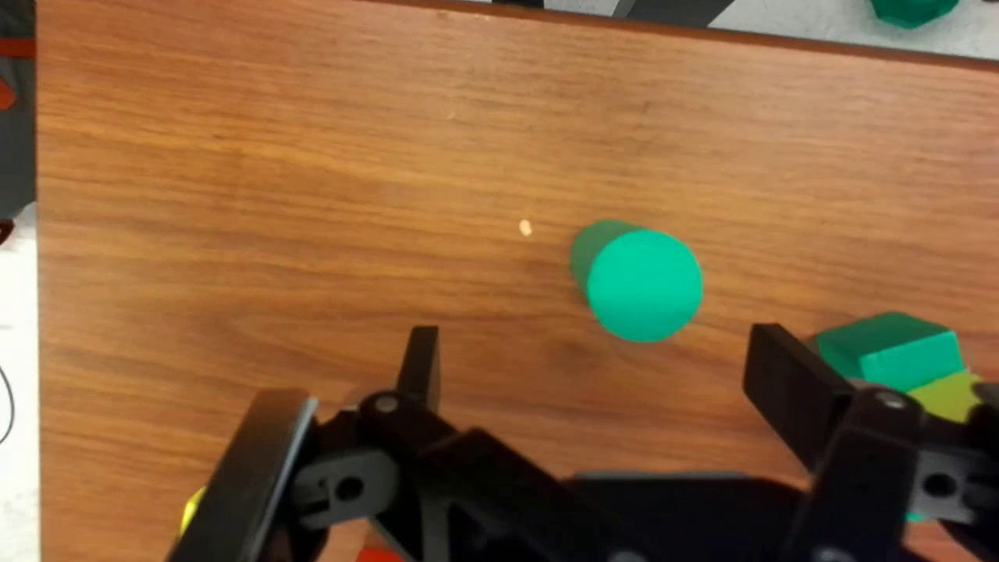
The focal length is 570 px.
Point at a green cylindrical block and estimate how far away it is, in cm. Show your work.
Pixel: (636, 270)
Edges: (619, 336), (649, 230)
Apparent span = √((649 - 619)² + (336 - 230)²) = 110 px
Real span ≈ 2.9 cm
Distance from the camera = focal length × real span / apparent span = 570 × 2.9 / 110 = 15.0 cm
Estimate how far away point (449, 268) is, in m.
0.21
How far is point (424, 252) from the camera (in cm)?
21.4
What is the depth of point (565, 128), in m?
0.20
